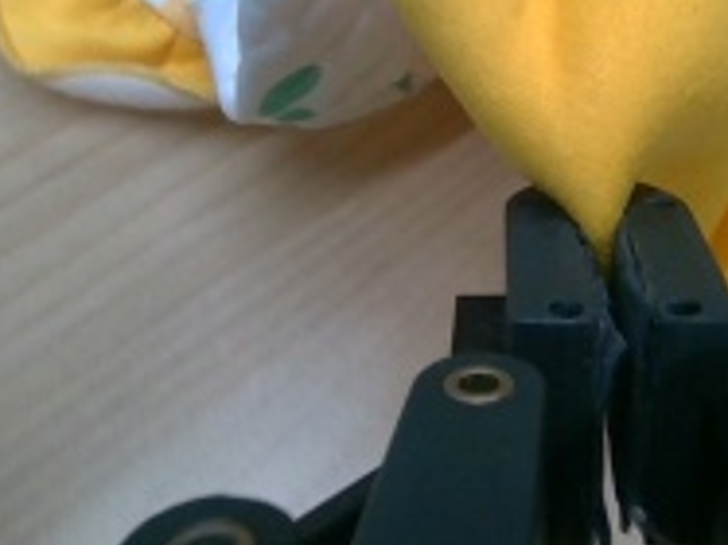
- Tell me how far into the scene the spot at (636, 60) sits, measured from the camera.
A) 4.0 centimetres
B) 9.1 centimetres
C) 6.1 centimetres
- B) 9.1 centimetres
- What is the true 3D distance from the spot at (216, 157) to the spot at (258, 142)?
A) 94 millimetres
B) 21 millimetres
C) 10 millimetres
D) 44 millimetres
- C) 10 millimetres
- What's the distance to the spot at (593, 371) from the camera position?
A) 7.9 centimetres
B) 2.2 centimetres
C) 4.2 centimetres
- A) 7.9 centimetres
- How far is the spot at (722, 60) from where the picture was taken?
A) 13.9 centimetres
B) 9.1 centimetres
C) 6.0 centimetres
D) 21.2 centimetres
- B) 9.1 centimetres
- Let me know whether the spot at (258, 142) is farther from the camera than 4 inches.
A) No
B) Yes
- B) Yes
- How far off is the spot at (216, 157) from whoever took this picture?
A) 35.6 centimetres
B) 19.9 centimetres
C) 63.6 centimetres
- B) 19.9 centimetres
